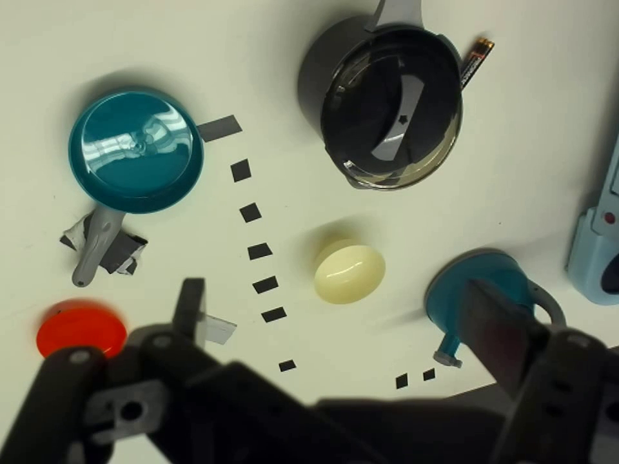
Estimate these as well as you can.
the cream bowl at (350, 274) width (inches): 3.0
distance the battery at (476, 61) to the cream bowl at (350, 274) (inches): 9.5
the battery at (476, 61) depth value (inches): 16.9
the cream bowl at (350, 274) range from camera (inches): 20.7
